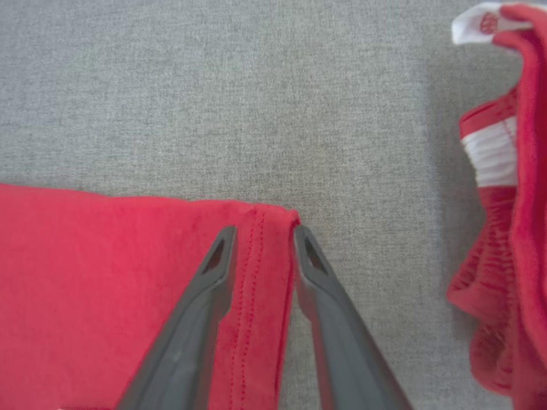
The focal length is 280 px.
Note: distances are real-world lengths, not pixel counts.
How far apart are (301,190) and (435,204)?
0.179ft

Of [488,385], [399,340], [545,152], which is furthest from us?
[399,340]

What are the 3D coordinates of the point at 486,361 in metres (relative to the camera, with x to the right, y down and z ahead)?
(0.072, 0.053, 0.092)

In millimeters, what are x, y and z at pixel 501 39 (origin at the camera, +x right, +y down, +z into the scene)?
(61, -45, 72)

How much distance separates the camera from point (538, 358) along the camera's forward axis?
7.1 cm

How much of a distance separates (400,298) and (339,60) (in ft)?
0.344

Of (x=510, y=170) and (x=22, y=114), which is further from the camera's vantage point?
(x=22, y=114)

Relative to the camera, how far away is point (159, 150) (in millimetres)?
125

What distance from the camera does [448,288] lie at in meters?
0.103

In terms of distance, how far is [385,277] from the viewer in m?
0.111

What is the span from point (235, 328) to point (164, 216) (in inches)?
2.09

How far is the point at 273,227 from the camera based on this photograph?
109mm

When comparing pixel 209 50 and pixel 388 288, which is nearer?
pixel 388 288

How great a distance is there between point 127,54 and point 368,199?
0.438 ft

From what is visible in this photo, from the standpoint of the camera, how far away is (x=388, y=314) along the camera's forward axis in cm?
10.9

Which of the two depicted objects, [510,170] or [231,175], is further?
[231,175]

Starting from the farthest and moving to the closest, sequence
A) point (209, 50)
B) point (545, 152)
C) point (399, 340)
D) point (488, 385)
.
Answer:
point (209, 50) → point (399, 340) → point (488, 385) → point (545, 152)

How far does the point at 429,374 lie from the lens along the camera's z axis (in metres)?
0.107

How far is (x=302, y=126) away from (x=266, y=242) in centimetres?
5.2

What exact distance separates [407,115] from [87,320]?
0.158 meters

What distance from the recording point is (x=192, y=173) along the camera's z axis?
0.400ft

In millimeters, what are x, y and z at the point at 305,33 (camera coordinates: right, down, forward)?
(15, -80, 128)

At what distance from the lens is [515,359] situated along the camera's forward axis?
7.4 centimetres
